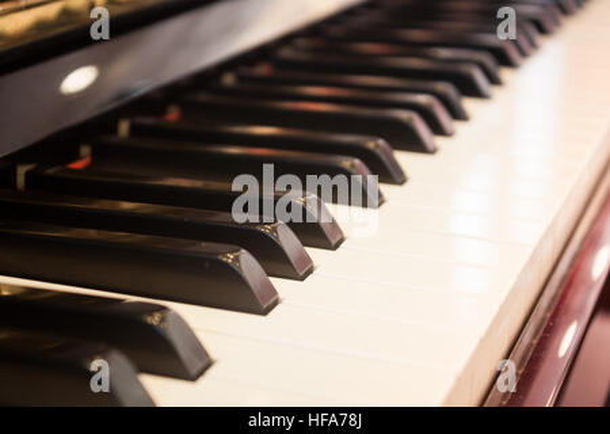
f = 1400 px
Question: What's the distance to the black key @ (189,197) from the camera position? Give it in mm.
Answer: 383 mm

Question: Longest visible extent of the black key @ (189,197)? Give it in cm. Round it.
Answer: 9 cm

